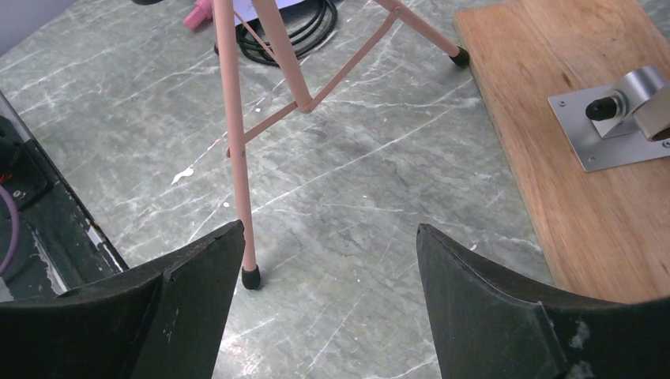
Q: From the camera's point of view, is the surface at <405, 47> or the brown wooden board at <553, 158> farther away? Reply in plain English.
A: The farther one is the surface at <405, 47>.
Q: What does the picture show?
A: A pink tripod stand with black-tipped feet on a grey marbled surface, with a wooden board holding a metal bracket on the right, a coiled black cable behind, and two dark gripper fingers in front.
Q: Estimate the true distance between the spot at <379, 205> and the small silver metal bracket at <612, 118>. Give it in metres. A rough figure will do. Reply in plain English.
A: ~0.25 m
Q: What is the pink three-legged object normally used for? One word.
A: Support
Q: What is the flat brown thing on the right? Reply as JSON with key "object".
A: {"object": "wooden board"}
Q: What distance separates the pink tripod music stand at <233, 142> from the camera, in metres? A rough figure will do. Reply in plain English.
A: Somewhere near 0.29 m.
